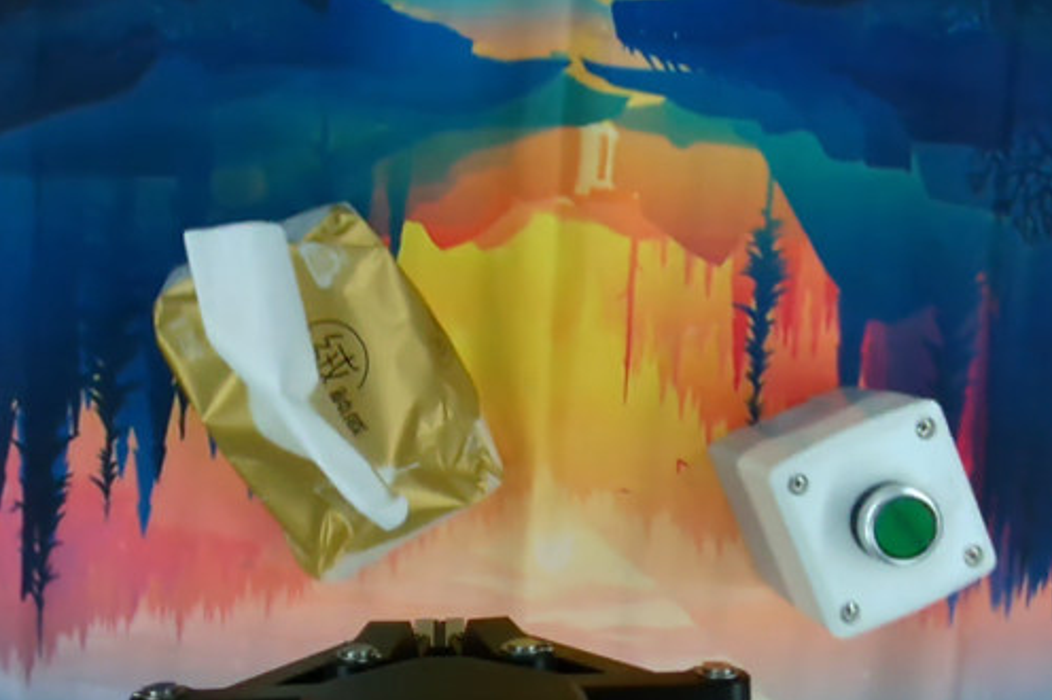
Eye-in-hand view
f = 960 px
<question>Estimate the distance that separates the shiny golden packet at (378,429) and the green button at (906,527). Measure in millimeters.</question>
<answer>195 mm</answer>
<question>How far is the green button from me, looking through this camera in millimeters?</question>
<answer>347 mm</answer>
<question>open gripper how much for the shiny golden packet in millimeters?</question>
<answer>97 mm</answer>
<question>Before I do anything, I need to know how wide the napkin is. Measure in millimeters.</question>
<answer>97 mm</answer>
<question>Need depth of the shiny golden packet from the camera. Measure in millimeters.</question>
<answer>356 mm</answer>
